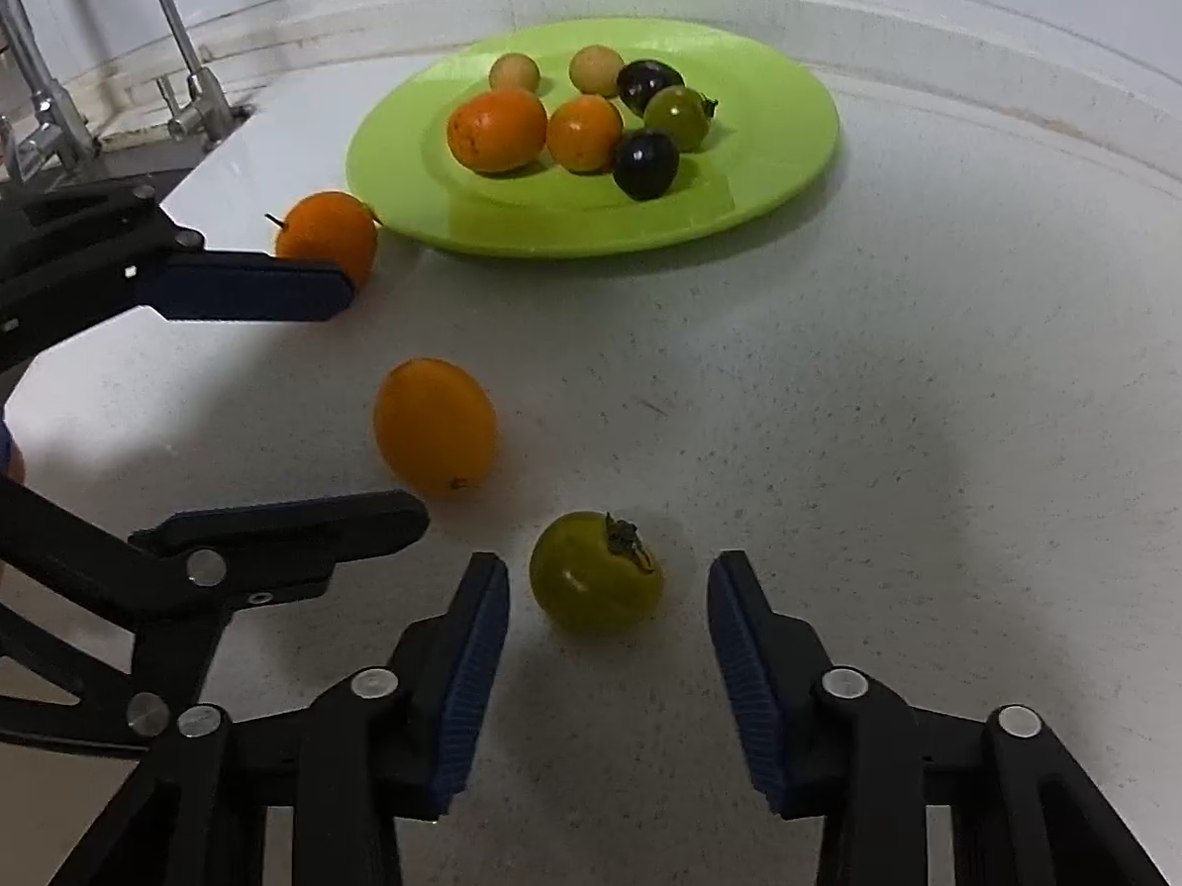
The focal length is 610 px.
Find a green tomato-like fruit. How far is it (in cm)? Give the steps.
Location: (597, 570)
Edge pixels: (558, 518), (627, 631)
Span in pixels = √((627 − 558)² + (631 − 518)²) = 132 px
True span ≈ 2.9 cm
Depth = focal length × true span ÷ span in pixels = 610 × 2.9 ÷ 132 = 13.4 cm
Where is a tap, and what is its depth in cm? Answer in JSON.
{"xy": [202, 101], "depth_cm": 32.5}
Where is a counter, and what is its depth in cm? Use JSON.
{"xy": [996, 417], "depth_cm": 16.2}
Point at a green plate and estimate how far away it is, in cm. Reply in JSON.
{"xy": [778, 159], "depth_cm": 21.6}
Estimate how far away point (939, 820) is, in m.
0.101
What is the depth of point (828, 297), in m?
0.194
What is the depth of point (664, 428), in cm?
17.0
